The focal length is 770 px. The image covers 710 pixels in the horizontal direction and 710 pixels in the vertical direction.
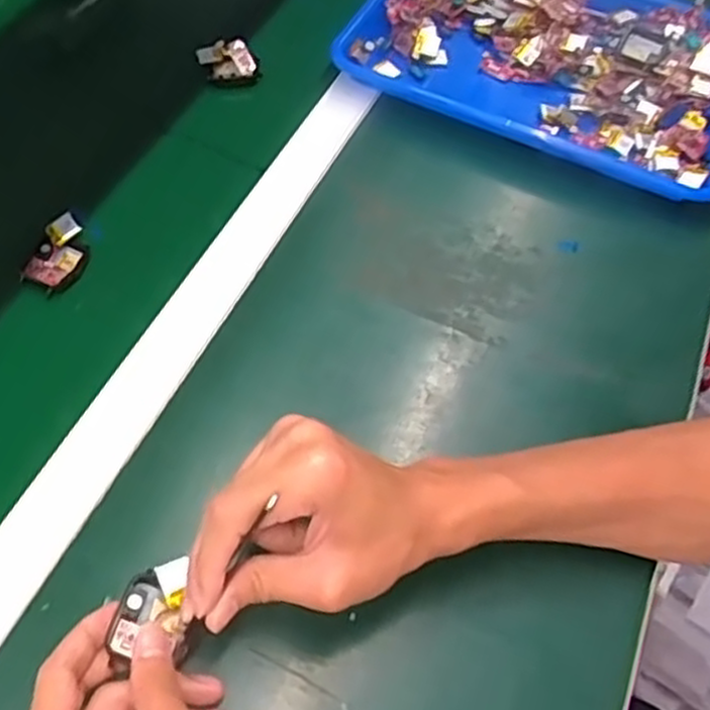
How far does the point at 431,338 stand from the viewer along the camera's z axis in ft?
1.723

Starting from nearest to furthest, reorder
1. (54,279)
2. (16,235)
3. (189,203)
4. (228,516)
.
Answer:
(228,516) < (54,279) < (189,203) < (16,235)

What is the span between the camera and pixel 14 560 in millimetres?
416

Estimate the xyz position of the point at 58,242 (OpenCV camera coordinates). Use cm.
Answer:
(-21.1, -8.0, 52.5)

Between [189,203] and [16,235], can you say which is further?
[16,235]

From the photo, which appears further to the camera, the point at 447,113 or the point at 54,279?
the point at 447,113

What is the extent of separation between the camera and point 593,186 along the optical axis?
62.8 centimetres

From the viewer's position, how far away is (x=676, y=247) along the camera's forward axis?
0.584 metres

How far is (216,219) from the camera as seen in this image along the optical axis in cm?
57.8

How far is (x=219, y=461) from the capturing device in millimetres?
467

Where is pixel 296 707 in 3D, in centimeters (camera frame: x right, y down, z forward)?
(-3.1, 17.6, 40.0)

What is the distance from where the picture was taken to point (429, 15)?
26.87 inches

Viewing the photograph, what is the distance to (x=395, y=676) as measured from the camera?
1.358ft

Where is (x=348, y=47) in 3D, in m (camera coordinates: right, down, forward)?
(-0.005, -0.261, 0.638)

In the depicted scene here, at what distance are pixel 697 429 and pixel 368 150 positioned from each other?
0.319m

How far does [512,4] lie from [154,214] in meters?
0.393

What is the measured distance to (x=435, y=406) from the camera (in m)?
0.499

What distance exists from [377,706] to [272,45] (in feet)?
1.702

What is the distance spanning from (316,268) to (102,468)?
197 mm

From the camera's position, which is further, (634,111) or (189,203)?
(634,111)

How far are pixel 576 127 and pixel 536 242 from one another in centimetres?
12.4

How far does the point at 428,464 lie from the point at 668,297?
24.5 centimetres

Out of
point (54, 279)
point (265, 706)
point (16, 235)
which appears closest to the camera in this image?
point (265, 706)
